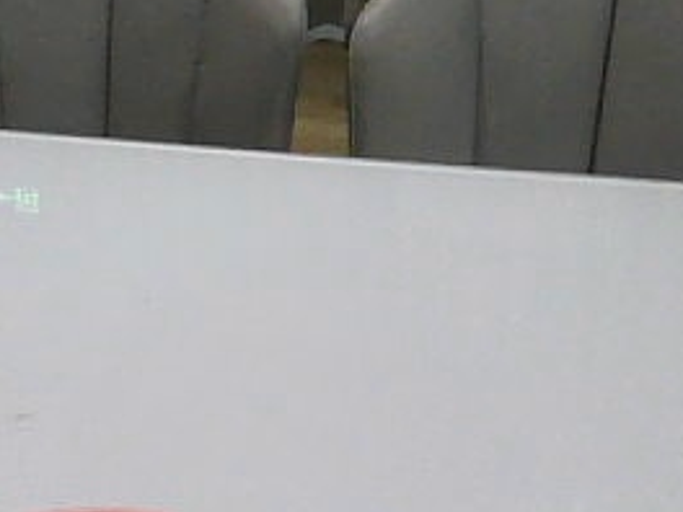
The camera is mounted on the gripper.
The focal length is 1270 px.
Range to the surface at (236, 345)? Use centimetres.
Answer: 65.5 centimetres
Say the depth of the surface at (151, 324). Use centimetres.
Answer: 67.3 centimetres
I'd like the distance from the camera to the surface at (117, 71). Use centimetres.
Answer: 141.8 centimetres
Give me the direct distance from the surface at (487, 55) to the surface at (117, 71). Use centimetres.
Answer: 40.9 centimetres
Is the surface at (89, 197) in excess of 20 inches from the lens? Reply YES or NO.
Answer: YES
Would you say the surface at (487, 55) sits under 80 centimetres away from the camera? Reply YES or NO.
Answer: NO
